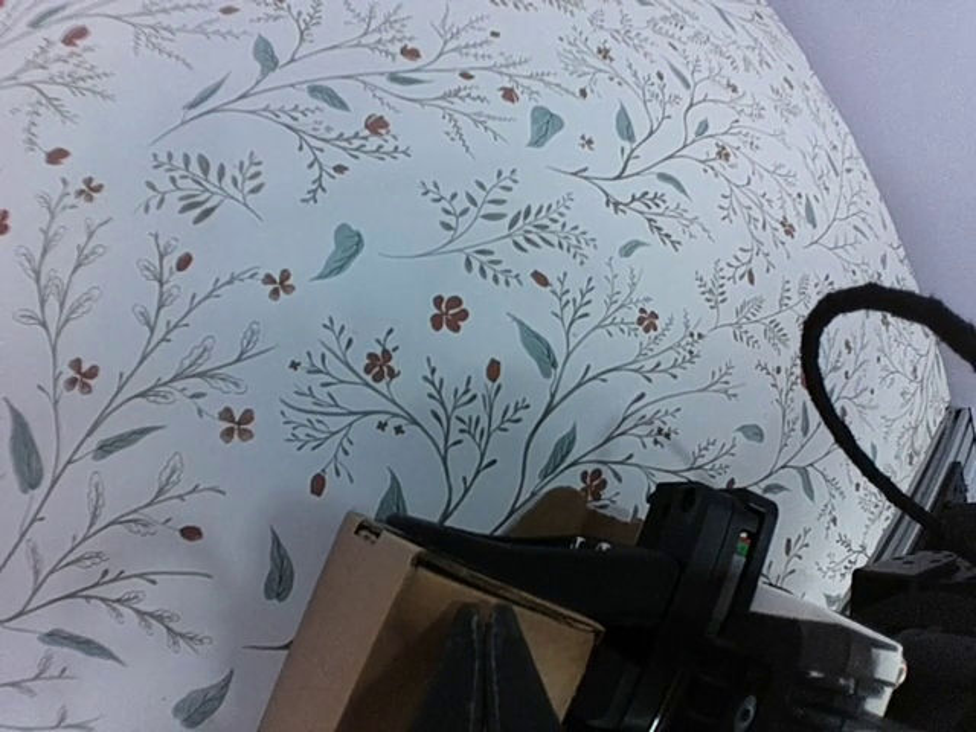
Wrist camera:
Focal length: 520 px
Is the box at <363, 654> less than 0.017 m from the gripper's fingertips?
nope
